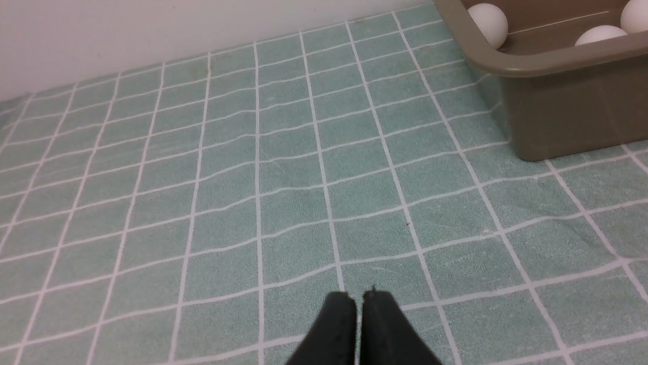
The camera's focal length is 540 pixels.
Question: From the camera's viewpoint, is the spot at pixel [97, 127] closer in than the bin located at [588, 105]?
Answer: no

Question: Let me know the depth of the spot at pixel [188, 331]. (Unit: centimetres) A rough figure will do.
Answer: around 29 centimetres

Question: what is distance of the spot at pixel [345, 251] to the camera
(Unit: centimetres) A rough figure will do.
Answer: around 31 centimetres

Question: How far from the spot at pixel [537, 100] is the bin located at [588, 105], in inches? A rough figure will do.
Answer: around 1 inch

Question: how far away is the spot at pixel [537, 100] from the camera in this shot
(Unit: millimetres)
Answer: around 291 millimetres

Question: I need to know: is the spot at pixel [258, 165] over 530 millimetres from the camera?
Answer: no

